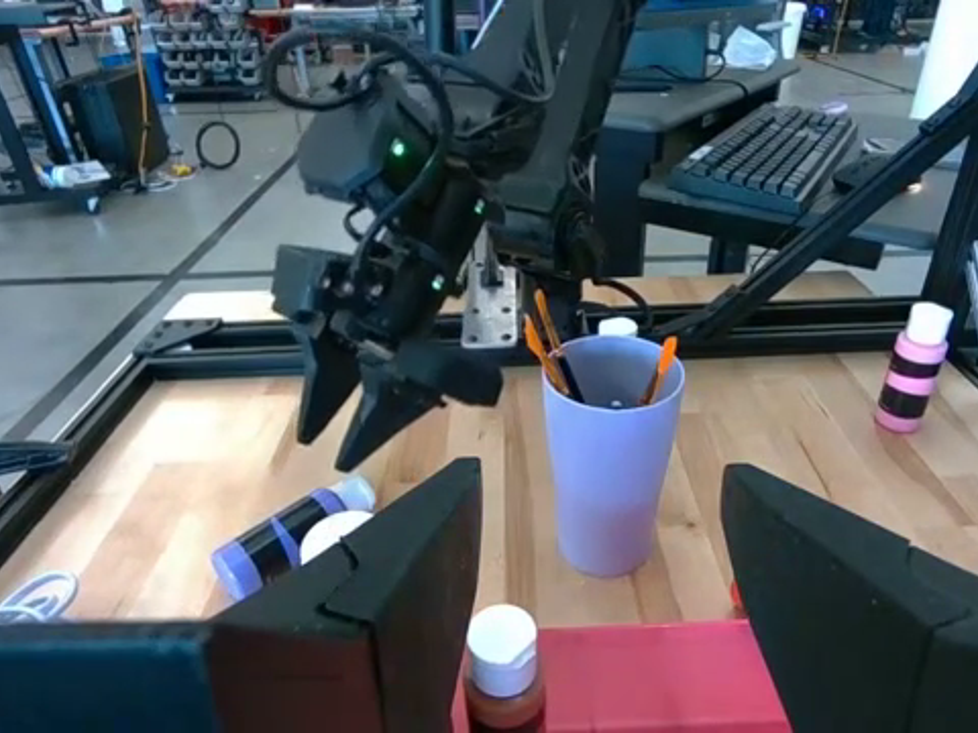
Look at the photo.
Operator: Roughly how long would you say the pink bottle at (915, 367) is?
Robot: 0.103 m
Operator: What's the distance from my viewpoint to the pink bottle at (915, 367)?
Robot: 0.482 m
